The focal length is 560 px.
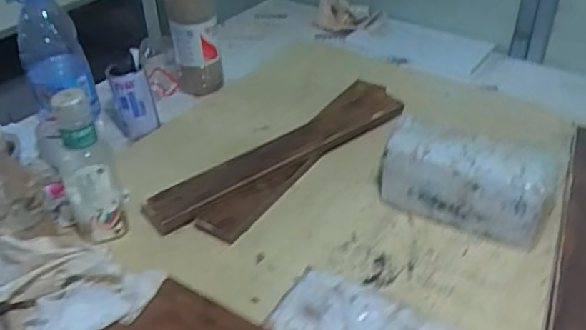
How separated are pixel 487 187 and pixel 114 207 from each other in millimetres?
465

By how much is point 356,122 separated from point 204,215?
301 millimetres

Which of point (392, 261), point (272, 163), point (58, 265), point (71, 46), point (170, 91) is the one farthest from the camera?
point (170, 91)

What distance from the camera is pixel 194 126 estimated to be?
0.957 m

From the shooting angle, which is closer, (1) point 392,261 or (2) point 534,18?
(1) point 392,261

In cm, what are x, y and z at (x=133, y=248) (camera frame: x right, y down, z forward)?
(-20.9, 11.1, 73.6)

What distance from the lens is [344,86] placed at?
1.040 meters

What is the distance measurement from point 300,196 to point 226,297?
0.634 ft

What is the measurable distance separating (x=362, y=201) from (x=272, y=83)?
28.6 centimetres

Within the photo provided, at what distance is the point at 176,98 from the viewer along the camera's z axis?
1050mm

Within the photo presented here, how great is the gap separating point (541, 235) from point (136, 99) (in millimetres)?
629

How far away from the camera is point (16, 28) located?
3.190 feet

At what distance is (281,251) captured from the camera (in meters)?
0.712

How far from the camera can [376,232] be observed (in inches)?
29.07

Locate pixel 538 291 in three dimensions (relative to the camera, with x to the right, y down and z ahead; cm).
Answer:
(28.7, 14.7, 65.4)

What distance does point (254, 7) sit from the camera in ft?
4.289

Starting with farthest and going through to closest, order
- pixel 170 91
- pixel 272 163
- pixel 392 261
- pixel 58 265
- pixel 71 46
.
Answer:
1. pixel 170 91
2. pixel 71 46
3. pixel 272 163
4. pixel 392 261
5. pixel 58 265

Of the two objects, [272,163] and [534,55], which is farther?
[534,55]

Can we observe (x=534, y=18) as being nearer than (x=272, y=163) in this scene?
No

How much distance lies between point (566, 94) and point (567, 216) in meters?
0.431

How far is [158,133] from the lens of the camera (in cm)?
90.9

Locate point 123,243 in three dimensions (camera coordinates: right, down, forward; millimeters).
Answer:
(-225, 104, 740)

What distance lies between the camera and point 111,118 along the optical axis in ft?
3.282
